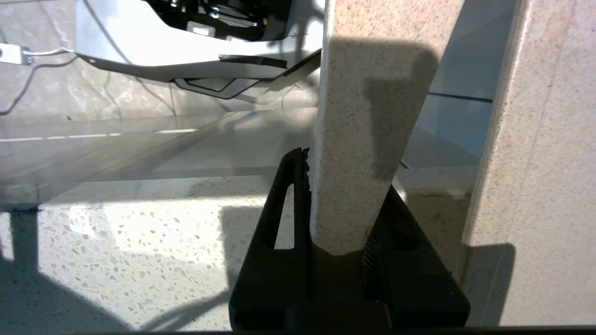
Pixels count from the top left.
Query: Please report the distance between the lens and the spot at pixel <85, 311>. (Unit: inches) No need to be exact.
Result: 7 in
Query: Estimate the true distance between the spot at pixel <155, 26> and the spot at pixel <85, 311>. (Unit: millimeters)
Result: 695 mm
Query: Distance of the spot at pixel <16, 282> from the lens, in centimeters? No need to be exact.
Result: 18 cm
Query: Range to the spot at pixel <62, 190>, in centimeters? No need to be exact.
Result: 18 cm
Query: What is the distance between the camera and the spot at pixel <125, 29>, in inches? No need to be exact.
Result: 27 in
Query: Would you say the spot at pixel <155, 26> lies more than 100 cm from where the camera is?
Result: no
